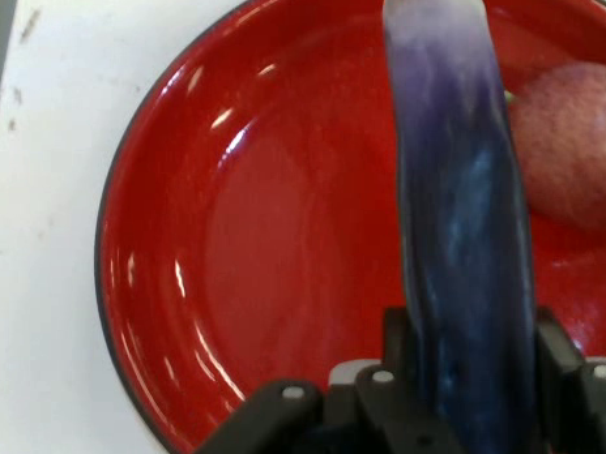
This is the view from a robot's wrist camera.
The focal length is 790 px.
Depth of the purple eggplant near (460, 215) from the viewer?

154 mm.

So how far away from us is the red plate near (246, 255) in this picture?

346 mm.

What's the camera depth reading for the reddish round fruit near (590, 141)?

279 mm.

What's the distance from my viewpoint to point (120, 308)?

318 mm.

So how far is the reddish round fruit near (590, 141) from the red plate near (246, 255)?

150 mm.

